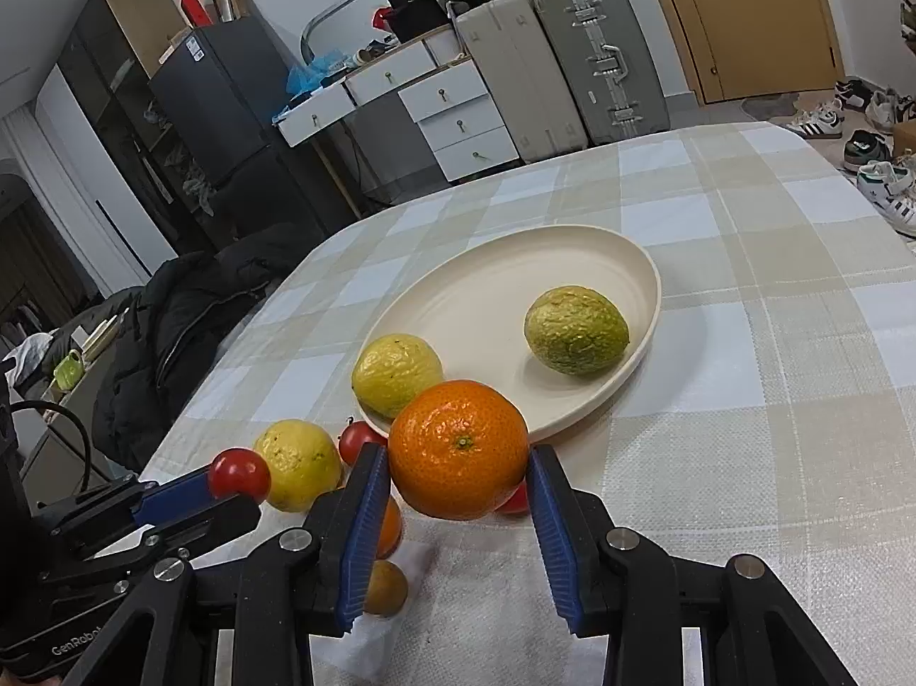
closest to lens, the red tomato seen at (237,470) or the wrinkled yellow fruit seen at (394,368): the red tomato
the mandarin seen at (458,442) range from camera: 0.110 m
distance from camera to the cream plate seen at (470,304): 0.316 m
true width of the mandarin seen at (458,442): 0.039 m
